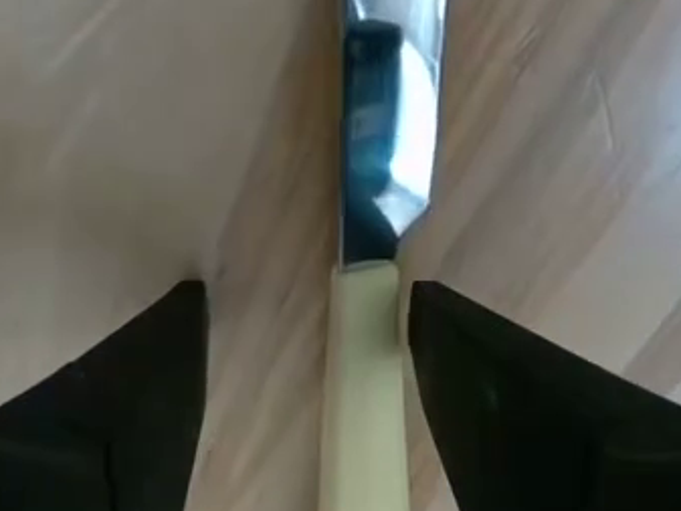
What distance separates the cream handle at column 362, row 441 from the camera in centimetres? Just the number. 11.4
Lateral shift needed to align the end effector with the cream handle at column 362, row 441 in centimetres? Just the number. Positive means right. 0.9
